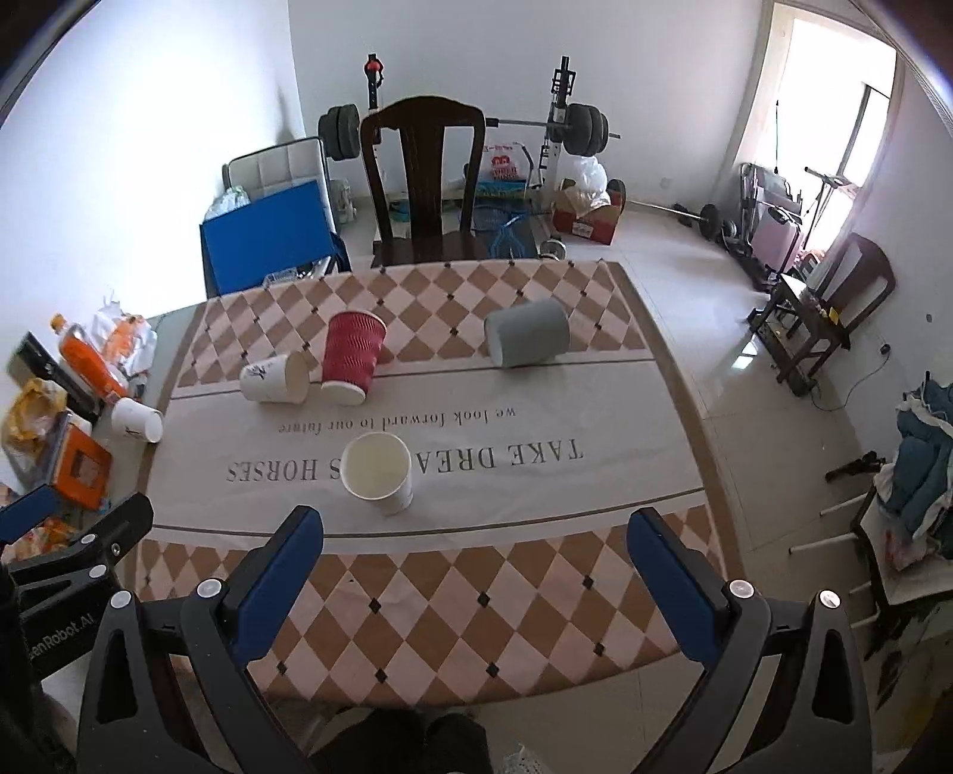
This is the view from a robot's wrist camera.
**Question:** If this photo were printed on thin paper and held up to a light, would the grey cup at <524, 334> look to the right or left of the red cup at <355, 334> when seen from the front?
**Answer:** Right

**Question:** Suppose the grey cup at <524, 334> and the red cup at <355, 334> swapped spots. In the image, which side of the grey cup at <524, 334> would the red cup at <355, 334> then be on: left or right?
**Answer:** Right

